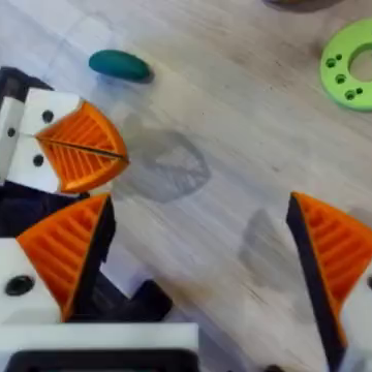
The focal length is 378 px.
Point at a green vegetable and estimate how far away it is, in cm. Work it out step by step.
Position in the image: (120, 65)
Edge pixels: (90, 57), (152, 72)
Size in pixels = √((152 − 90)² + (72 − 57)²) = 64 px
True size ≈ 8.4 cm
Depth = focal length × true size / size in pixels = 378 × 8.4 / 64 = 49.6 cm
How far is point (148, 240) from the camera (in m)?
0.472
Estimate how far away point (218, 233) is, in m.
0.438
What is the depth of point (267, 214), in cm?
41.8
